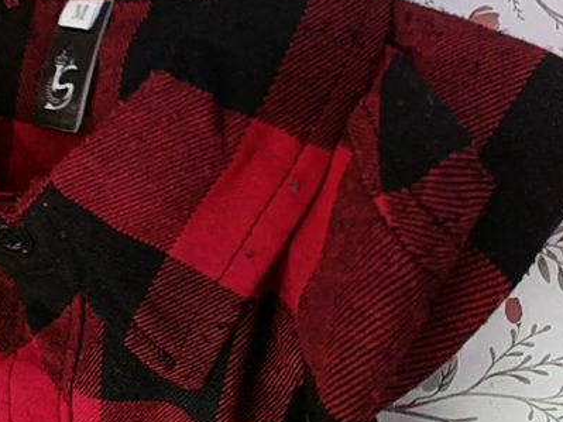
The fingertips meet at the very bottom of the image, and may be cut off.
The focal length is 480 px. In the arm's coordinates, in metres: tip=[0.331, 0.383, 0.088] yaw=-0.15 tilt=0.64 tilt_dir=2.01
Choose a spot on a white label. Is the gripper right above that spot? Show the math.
White label: pixel (82, 11)
Spot straight below the gripper: (413, 315)
Gap right in the picture ≈ -0.066 m
Gap up in the picture ≈ 0.095 m
Picture right, in the arm's axes = (cos(yaw), sin(yaw)) = (cos(-0.15), sin(-0.15)) = (0.989, -0.149)
Picture up, in the arm's axes = (-sin(yaw), cos(yaw)) = (0.149, 0.989)
Move = gap right × picture right + gap up × picture up = -0.066 × (0.989, -0.149) + 0.095 × (0.149, 0.989) = (-0.051, 0.104) m
Target = tip + move = (0.331, 0.383) + (-0.051, 0.104) = (0.280, 0.487) m
Distance to move = √((-0.051)² + 0.104²) = 0.116 m
Lined up (within 0.02 m)? 0.116 ≥ 0.02, so no
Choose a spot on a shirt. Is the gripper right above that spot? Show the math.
Shirt: pixel (316, 170)
Spot straight below the gripper: (413, 315)
Gap right in the picture ≈ -0.001 m
Gap up in the picture ≈ 0.050 m
Picture right, in the arm's axes = (cos(yaw), sin(yaw)) = (cos(-0.15), sin(-0.15)) = (0.989, -0.149)
Picture up, in the arm's axes = (-sin(yaw), cos(yaw)) = (0.149, 0.989)
Move = gap right × picture right + gap up × picture up = -0.001 × (0.989, -0.149) + 0.050 × (0.149, 0.989) = (0.006, 0.050) m
Target = tip + move = (0.331, 0.383) + (0.006, 0.050) = (0.337, 0.433) m
Distance to move = √(0.006² + 0.050²) = 0.050 m
Lined up (within 0.02 m)? 0.050 ≥ 0.02, so no
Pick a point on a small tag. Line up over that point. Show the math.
Small tag: pixel (65, 81)
Spot straight below the gripper: (413, 315)
Gap right in the picture ≈ -0.067 m
Gap up in the picture ≈ 0.076 m
Picture right, in the arm's axes = (cos(yaw), sin(yaw)) = (cos(-0.15), sin(-0.15)) = (0.989, -0.149)
Picture up, in the arm's axes = (-sin(yaw), cos(yaw)) = (0.149, 0.989)
Move = gap right × picture right + gap up × picture up = -0.067 × (0.989, -0.149) + 0.076 × (0.149, 0.989) = (-0.055, 0.085) m
Target = tip + move = (0.331, 0.383) + (-0.055, 0.085) = (0.276, 0.468) m
Distance to move = √((-0.055)² + 0.085²) = 0.101 m
Already lined up (within 0.02 m)? 0.101 ≥ 0.02, so no
